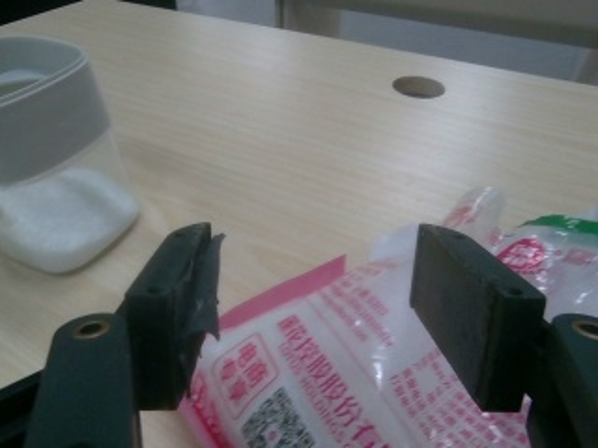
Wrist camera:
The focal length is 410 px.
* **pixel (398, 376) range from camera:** 12.7 centimeters
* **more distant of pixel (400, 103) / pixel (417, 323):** Pixel (400, 103)
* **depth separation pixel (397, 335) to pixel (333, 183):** 14.9 centimeters
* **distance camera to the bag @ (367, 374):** 12.7 centimeters
